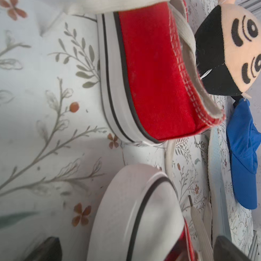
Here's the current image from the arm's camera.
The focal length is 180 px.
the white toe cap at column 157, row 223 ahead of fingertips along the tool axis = 1.0 cm
